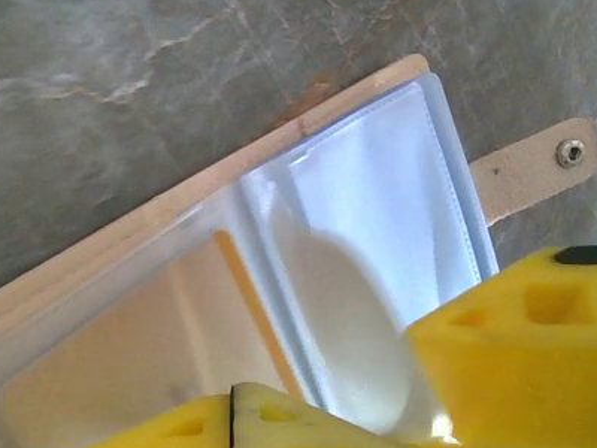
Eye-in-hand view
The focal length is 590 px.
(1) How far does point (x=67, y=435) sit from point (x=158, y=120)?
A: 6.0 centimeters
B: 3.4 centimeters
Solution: A
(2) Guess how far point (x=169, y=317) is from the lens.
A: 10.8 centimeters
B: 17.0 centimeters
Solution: A
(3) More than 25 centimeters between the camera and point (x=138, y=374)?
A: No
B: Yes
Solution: A
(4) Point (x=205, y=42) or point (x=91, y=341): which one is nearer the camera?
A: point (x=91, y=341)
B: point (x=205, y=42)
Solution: A
